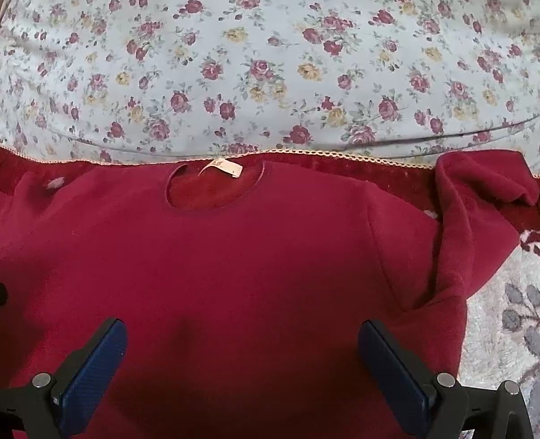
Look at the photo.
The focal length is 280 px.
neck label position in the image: <223, 167>
